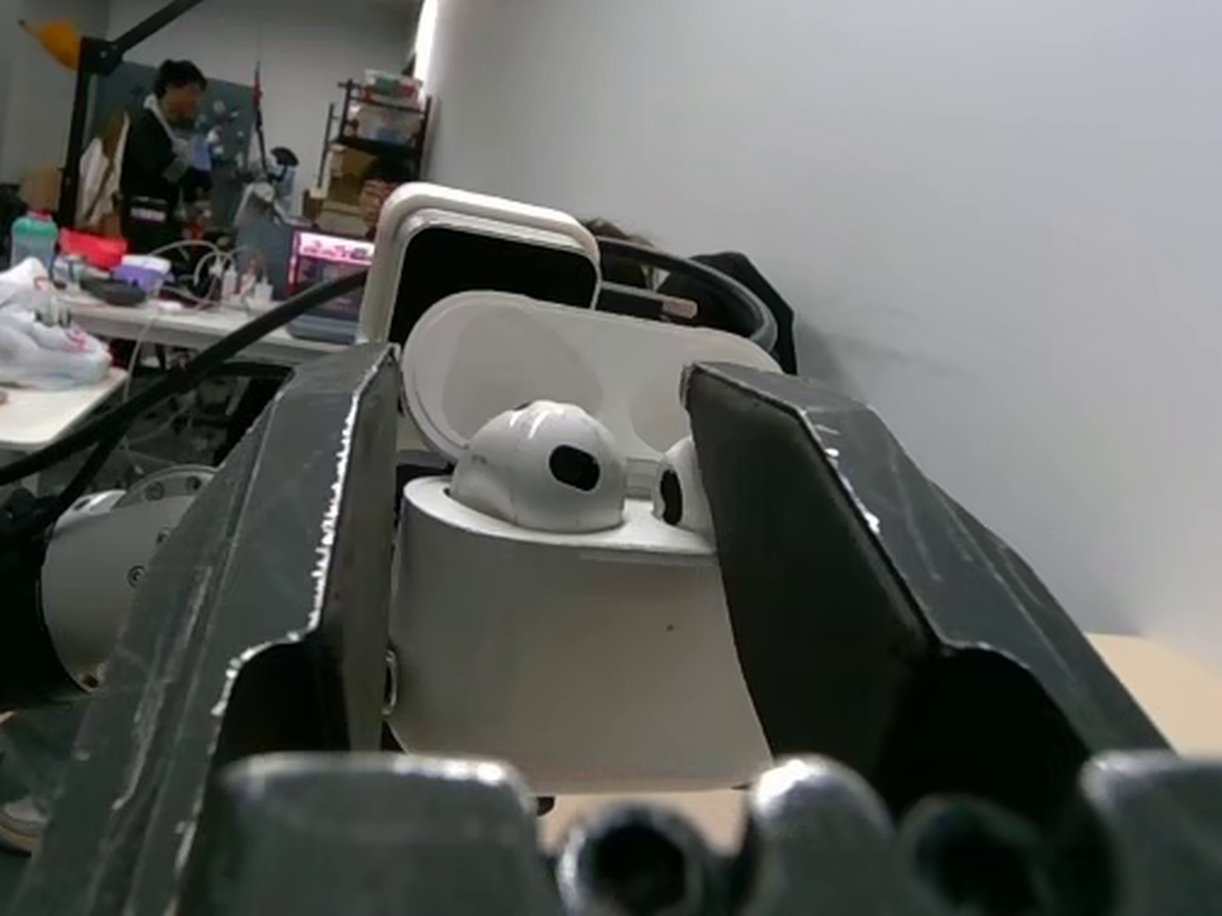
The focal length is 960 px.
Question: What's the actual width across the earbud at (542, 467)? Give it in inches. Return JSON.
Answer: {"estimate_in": 0.8}

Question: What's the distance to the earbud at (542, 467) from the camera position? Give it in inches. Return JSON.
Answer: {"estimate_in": 4.3}

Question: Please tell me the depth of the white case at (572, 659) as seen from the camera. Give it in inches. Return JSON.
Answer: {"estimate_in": 4.0}

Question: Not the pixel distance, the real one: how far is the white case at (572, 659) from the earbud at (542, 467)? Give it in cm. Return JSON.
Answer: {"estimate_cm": 2.1}

